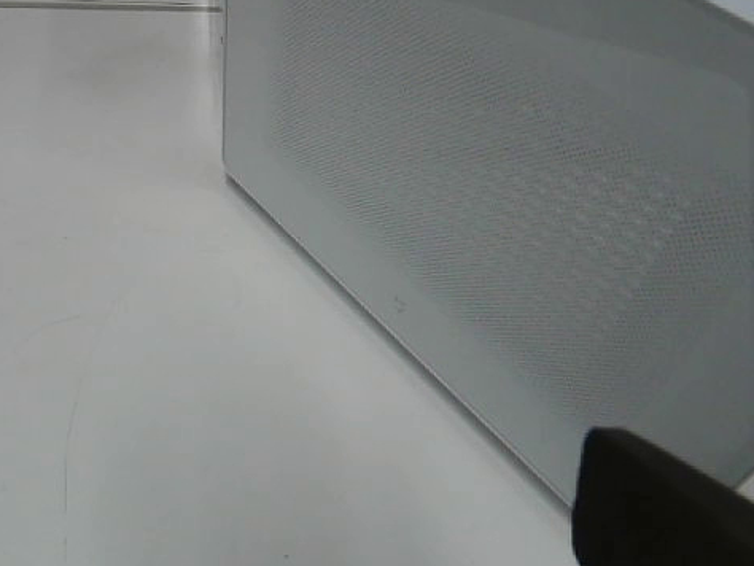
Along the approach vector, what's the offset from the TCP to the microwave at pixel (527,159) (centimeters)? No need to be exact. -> Estimated 23 cm.
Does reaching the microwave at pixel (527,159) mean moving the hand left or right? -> Right, I think.
